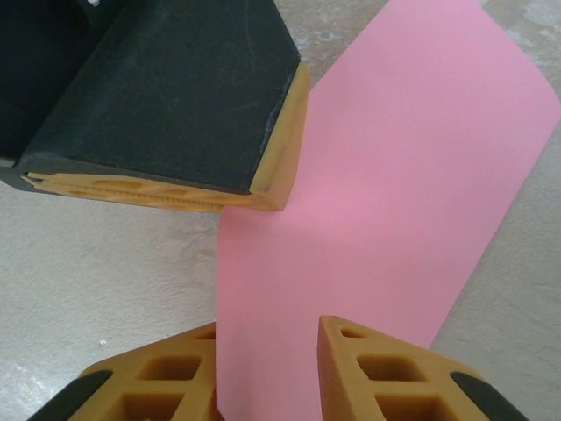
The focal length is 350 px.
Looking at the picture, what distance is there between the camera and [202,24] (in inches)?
2.32

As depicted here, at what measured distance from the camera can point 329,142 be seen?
15.7cm

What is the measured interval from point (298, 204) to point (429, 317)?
0.239ft

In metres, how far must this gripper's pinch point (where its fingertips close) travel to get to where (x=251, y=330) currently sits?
0.05

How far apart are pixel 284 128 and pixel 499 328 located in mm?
135

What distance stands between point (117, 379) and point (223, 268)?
8.3 centimetres

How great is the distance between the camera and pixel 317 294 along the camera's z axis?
0.14 metres

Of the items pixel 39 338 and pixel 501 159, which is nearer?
pixel 39 338

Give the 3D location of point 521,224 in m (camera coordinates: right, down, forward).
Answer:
(0.111, 0.007, 0.155)

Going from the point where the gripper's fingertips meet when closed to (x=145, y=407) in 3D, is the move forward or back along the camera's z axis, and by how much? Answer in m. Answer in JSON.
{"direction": "back", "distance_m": 0.033}

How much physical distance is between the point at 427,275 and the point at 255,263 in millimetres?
74

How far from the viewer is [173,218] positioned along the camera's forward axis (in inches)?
5.93

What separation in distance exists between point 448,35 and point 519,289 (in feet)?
0.42

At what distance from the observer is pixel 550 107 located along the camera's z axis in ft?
0.55

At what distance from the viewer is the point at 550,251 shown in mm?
153

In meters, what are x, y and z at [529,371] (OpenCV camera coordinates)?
(0.105, 0.068, 0.143)

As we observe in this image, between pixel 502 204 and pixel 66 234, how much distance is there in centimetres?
19.5

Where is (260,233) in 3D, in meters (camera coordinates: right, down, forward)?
(-0.008, 0.011, 0.147)

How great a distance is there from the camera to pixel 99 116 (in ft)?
0.16

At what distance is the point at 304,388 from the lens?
135mm

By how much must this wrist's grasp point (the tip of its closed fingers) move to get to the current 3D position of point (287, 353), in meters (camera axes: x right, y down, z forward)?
(0.003, 0.024, 0.043)

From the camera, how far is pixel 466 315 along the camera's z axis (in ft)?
0.48

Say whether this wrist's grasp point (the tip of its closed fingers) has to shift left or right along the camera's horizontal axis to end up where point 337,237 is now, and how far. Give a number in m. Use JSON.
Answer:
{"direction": "right", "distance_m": 0.024}
